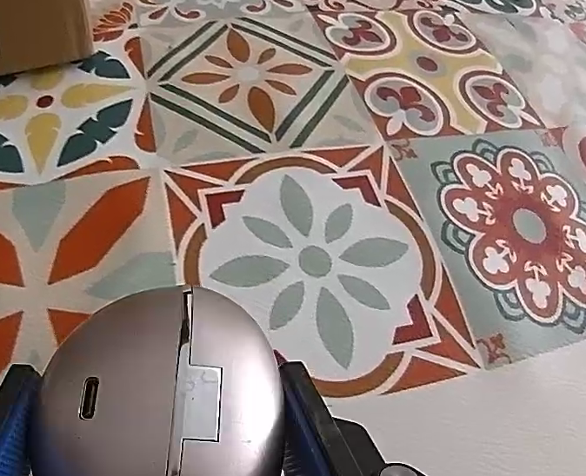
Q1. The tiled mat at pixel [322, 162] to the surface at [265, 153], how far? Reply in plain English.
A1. The distance separating the tiled mat at pixel [322, 162] and the surface at [265, 153] is roughly 2.2 centimeters.

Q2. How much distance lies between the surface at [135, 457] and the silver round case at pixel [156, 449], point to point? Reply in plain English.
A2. Going straight from the surface at [135, 457] to the silver round case at pixel [156, 449] covers 0.4 centimeters.

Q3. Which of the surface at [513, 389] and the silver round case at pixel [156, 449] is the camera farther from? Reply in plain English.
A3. When the surface at [513, 389] and the silver round case at pixel [156, 449] are compared by camera distance, the farther is the surface at [513, 389].

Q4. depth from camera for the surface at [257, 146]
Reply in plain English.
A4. The photo places the surface at [257, 146] at a depth of 21.0 centimeters.

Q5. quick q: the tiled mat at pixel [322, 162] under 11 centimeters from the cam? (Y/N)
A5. N

